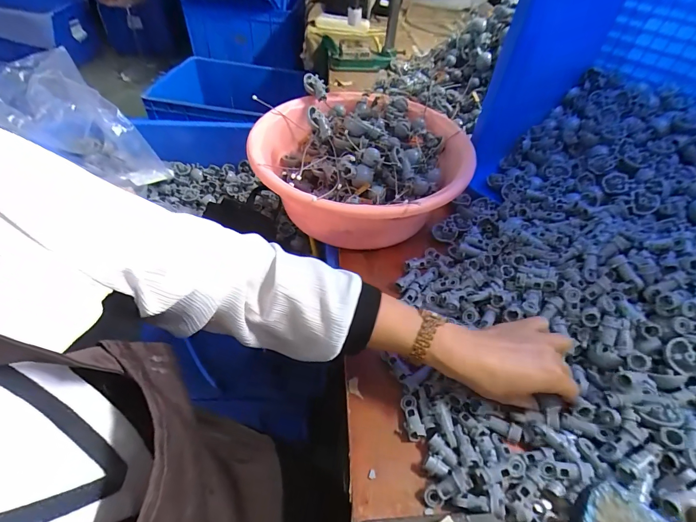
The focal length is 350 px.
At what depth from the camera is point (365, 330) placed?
14.14 inches

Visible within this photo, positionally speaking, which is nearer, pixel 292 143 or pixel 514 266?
pixel 514 266

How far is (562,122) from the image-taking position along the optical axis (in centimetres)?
72.2

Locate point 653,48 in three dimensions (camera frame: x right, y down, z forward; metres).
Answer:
(0.629, -0.438, 0.724)

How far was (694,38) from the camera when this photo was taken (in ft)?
2.236

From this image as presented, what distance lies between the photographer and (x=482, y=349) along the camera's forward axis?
12.91 inches

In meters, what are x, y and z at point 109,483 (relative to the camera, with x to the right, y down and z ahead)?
(-0.123, 0.114, 0.181)

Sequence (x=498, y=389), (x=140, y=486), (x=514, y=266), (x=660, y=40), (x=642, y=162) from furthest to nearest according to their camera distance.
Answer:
1. (x=660, y=40)
2. (x=642, y=162)
3. (x=514, y=266)
4. (x=498, y=389)
5. (x=140, y=486)

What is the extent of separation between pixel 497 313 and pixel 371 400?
0.182 m

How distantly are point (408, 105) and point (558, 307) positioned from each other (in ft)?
1.389

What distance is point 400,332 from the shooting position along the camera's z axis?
33.4cm

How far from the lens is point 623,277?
42.9 cm

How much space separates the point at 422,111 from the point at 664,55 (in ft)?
1.814

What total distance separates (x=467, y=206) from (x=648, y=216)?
258mm

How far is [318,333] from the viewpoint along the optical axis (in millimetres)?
333

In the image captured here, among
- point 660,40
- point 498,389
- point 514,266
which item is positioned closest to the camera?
point 498,389

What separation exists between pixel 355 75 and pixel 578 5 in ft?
2.178

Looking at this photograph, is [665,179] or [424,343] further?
[665,179]

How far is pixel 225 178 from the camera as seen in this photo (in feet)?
2.818

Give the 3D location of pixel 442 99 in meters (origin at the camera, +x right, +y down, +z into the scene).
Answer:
(0.227, -0.389, 0.846)

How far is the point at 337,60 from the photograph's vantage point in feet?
3.700

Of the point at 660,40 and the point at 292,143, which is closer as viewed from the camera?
the point at 292,143

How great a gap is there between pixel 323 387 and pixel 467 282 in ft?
1.243
